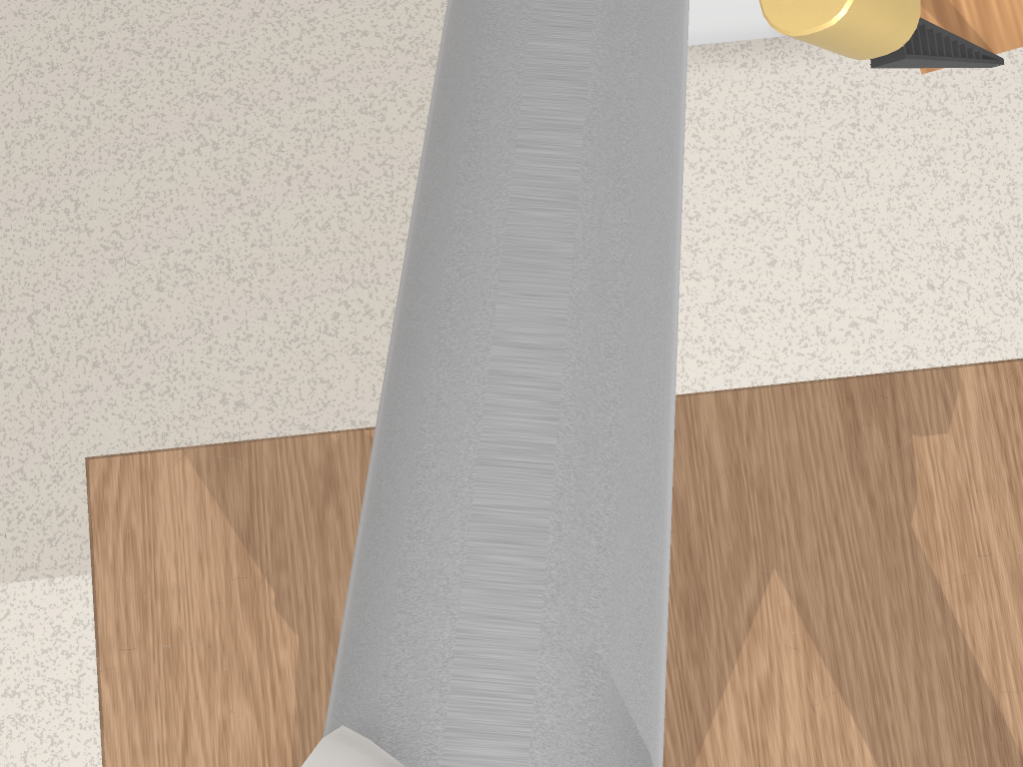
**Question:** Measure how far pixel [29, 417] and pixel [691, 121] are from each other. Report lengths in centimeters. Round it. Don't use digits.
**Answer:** seventy-five centimetres

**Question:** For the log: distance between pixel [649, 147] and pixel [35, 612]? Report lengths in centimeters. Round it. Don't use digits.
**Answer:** one hundred sixty centimetres

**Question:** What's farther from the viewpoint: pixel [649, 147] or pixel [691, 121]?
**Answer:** pixel [691, 121]

